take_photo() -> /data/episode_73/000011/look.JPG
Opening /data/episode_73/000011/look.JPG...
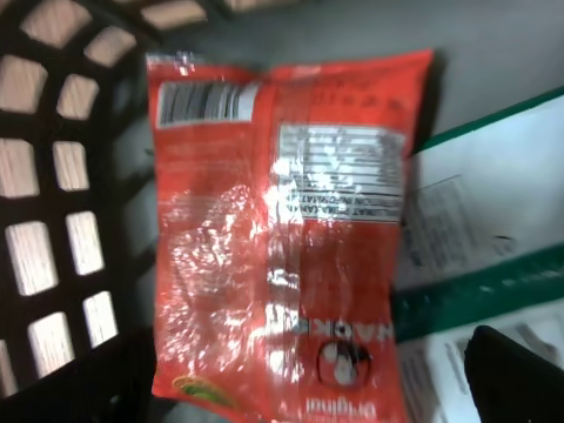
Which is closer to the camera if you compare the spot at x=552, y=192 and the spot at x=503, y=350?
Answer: the spot at x=503, y=350
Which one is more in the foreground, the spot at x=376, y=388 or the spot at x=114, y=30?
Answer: the spot at x=376, y=388
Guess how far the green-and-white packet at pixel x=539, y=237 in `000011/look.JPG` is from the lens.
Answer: 13.2 cm
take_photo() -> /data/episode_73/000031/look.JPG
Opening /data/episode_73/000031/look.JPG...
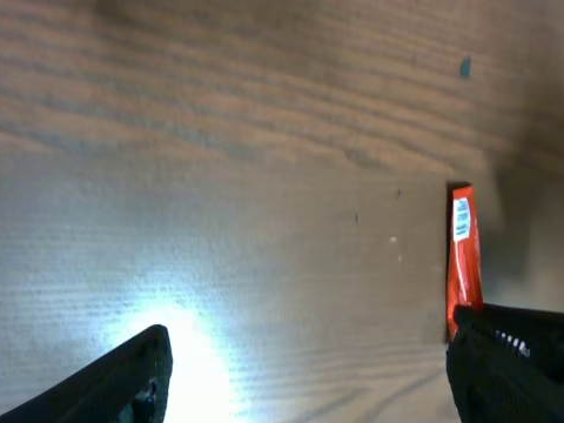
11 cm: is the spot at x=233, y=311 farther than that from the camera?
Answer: yep
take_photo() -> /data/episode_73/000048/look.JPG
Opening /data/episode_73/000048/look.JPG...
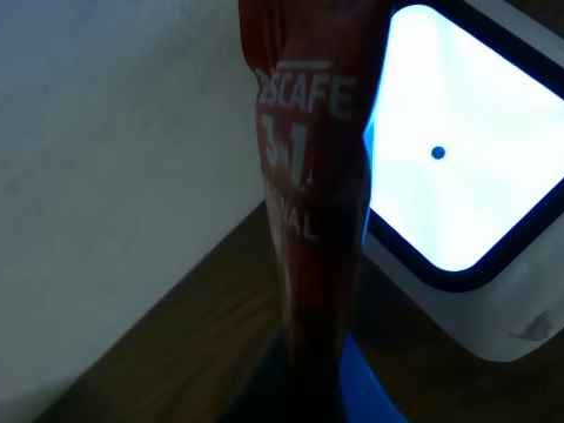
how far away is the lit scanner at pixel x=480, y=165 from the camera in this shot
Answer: 11.5 cm
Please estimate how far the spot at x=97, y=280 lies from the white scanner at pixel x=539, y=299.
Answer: 25.3 cm
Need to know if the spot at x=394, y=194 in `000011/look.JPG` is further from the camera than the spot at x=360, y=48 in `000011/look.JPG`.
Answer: nope
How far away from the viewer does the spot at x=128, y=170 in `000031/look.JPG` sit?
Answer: 21.4 cm
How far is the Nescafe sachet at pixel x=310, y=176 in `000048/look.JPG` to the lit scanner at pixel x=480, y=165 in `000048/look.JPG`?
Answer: 7.5 cm
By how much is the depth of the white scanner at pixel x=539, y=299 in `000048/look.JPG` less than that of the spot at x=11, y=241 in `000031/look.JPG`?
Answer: 9.4 cm
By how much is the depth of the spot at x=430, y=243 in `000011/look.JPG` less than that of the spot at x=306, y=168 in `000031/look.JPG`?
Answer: 10.7 cm
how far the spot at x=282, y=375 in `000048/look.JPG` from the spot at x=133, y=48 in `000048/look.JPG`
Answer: 13.8 cm
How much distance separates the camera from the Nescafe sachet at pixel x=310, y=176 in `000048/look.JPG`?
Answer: 6.7 cm
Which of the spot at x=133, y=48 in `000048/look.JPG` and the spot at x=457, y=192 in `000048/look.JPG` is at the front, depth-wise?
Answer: the spot at x=457, y=192 in `000048/look.JPG`
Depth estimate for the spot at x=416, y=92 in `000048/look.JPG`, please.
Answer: 12.3 cm
